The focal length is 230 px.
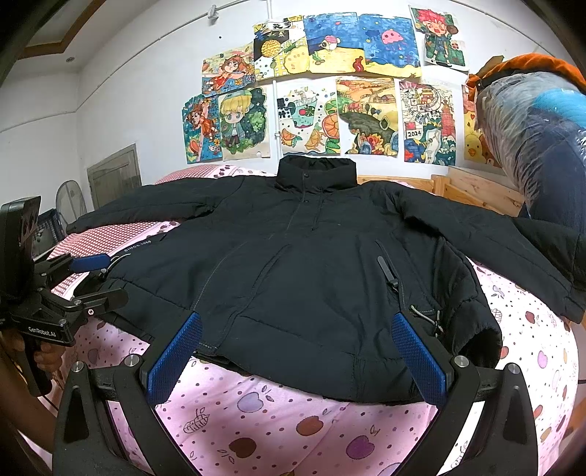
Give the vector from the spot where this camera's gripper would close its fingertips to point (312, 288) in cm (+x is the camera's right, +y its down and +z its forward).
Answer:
(1.6, 0.2, 8.7)

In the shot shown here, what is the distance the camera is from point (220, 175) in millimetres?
698

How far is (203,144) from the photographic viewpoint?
3.365 feet

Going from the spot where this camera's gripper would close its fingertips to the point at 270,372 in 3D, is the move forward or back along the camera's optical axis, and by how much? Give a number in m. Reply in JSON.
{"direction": "forward", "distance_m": 0.030}

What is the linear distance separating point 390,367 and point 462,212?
13.40 inches

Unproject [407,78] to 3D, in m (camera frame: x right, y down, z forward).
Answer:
(0.471, -0.712, 0.661)

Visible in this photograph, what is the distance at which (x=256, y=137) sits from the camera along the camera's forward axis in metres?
0.95

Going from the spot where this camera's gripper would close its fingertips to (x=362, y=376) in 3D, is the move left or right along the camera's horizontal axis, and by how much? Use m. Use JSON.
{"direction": "right", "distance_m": 0.052}

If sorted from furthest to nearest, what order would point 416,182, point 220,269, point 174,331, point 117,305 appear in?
1. point 416,182
2. point 220,269
3. point 117,305
4. point 174,331

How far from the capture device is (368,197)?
0.54m

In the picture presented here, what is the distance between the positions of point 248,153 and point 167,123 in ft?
1.95

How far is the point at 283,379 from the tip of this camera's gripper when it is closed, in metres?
0.07

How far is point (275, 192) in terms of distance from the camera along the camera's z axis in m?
0.62

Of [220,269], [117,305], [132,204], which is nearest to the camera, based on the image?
[117,305]

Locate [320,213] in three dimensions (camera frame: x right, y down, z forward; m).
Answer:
(0.057, -0.077, 0.500)

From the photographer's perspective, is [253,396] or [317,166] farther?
[317,166]

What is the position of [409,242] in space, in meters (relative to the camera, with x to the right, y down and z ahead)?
(0.178, -0.009, 0.320)

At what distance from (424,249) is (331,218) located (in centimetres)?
21.3

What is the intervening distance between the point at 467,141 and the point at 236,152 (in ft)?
3.57

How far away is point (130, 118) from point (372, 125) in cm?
153.3

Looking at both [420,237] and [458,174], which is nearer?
[420,237]

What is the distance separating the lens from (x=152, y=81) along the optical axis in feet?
2.98

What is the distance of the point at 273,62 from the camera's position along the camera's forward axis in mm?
754

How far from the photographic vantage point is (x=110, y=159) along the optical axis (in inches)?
49.31

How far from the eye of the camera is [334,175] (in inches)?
24.69

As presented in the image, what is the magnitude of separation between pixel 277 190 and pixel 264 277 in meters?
0.47

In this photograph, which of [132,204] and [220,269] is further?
[132,204]
